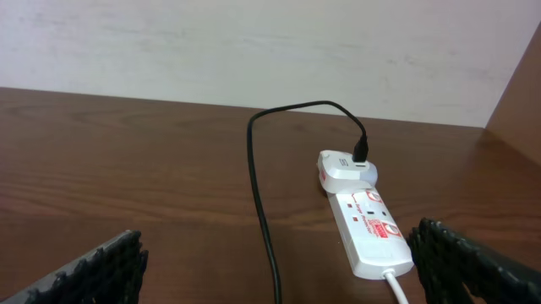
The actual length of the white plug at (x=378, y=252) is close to 6 inches.
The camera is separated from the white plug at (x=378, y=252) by 11 inches.
